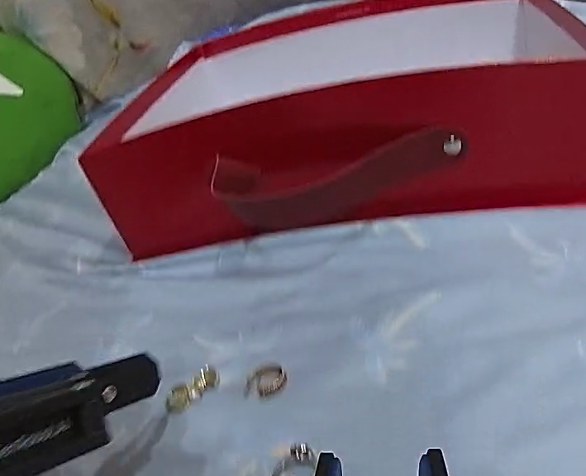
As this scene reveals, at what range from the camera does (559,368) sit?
0.18 metres

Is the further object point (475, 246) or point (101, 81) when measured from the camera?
point (101, 81)

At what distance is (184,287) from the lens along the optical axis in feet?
1.01

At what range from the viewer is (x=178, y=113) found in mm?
450

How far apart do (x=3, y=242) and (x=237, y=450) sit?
1.438ft

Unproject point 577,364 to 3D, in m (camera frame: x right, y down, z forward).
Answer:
(0.115, 0.048, 0.180)

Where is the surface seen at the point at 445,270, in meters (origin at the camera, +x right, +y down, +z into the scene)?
(0.076, 0.015, 0.250)

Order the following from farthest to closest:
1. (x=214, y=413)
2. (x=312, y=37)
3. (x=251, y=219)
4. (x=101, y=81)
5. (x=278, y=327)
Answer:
(x=101, y=81)
(x=312, y=37)
(x=251, y=219)
(x=278, y=327)
(x=214, y=413)

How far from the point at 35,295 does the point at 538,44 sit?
0.47m

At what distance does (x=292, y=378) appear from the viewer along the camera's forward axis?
0.732 ft

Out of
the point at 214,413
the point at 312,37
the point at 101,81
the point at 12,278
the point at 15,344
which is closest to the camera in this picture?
the point at 214,413

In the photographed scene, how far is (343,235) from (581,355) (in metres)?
0.15

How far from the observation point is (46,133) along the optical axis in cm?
67.6

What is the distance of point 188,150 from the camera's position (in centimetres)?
29.3

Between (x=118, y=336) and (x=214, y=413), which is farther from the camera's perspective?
(x=118, y=336)

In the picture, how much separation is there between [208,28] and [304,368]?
0.56 m

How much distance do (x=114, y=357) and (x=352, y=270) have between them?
5.66 inches

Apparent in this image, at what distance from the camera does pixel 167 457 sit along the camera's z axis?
208 mm

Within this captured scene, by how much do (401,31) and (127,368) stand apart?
1.300 ft

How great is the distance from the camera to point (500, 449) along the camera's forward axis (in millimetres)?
162

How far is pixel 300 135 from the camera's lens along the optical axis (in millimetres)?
277

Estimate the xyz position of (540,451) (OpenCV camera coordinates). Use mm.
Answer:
(88, 74, 156)

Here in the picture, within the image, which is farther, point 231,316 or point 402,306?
point 231,316
